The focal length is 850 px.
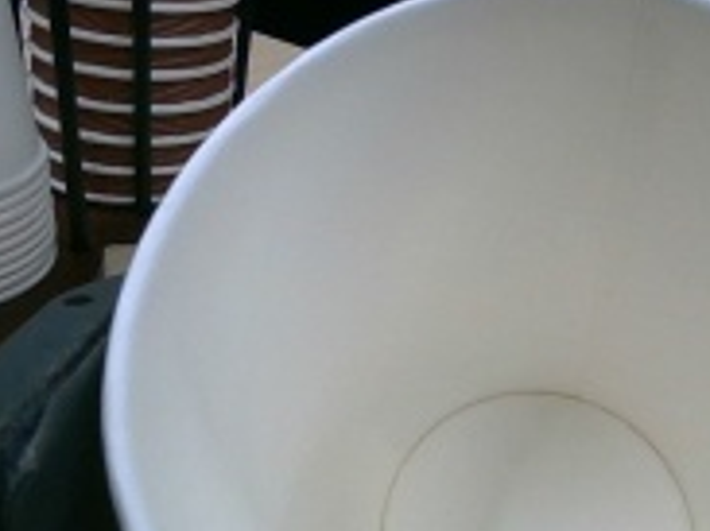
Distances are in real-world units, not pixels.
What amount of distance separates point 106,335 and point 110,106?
283mm

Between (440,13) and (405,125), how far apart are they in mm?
13

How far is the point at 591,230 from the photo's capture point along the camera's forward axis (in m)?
0.100

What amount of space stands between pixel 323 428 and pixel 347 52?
44mm

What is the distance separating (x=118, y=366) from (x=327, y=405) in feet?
0.105

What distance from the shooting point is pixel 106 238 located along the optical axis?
0.366 m

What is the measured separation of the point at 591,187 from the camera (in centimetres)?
9.6

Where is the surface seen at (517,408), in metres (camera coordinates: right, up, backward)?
(0.024, -0.021, -0.124)

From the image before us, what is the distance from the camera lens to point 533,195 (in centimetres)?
9.9

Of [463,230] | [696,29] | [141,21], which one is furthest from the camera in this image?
[141,21]

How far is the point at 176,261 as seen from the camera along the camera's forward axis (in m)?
0.082

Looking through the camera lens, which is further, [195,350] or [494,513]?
[494,513]

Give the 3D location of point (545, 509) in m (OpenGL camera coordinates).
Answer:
(0.026, -0.034, -0.115)

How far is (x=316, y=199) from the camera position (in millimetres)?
93

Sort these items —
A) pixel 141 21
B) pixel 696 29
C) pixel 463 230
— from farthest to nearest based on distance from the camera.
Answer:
1. pixel 141 21
2. pixel 463 230
3. pixel 696 29

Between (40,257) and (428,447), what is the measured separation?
0.234 meters

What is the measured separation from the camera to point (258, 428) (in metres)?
0.092

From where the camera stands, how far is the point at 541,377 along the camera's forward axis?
0.123m

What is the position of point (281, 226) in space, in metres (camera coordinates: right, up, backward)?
(-0.008, 0.004, -0.091)

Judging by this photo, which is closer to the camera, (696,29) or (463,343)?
(696,29)

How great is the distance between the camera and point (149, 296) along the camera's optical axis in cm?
7.9

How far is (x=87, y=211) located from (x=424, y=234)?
297 millimetres

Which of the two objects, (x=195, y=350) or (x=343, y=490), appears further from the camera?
(x=343, y=490)
